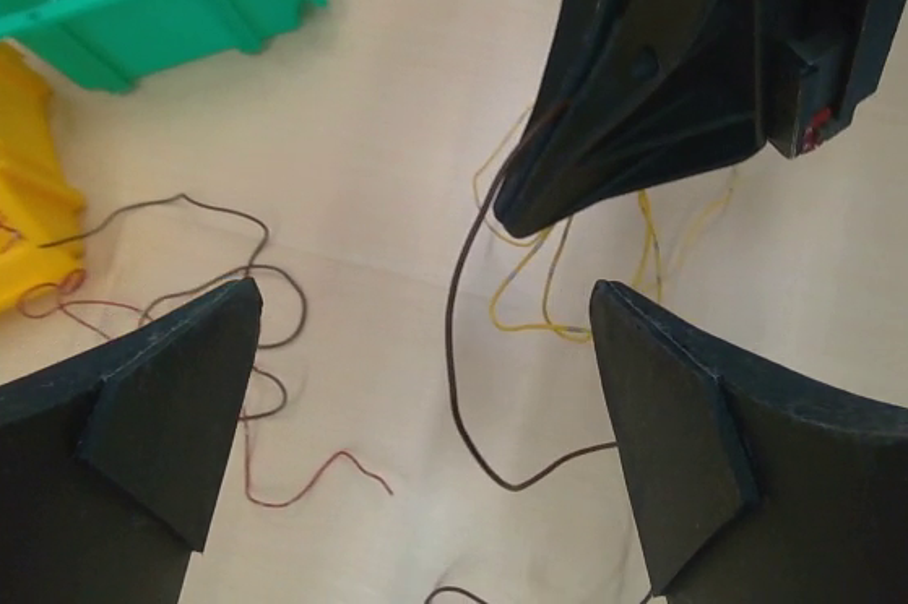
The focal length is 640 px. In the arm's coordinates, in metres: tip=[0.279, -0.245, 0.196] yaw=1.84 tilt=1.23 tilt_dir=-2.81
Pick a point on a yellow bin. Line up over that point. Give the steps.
Yellow bin: pixel (0, 202)
Going straight down, the gripper lands at: (499, 372)
Error right in the picture ≈ -0.238 m
Error up in the picture ≈ 0.080 m
Picture right, in the arm's axes = (cos(yaw), sin(yaw)) = (cos(1.84), sin(1.84)) = (-0.266, 0.964)
Picture up, in the arm's axes = (-sin(yaw), cos(yaw)) = (-0.964, -0.266)
Move = error right * picture right + error up * picture up = -0.238 * (-0.266, 0.964) + 0.080 * (-0.964, -0.266) = (-0.014, -0.251) m
Goal = tip + move = (0.279, -0.245) + (-0.014, -0.251) = (0.265, -0.496) m
Distance to move = sqrt((-0.014)^2 + (-0.251)^2) = 0.251 m
Lined up before moving (within 0.02 m)? 0.251 >= 0.02, so no
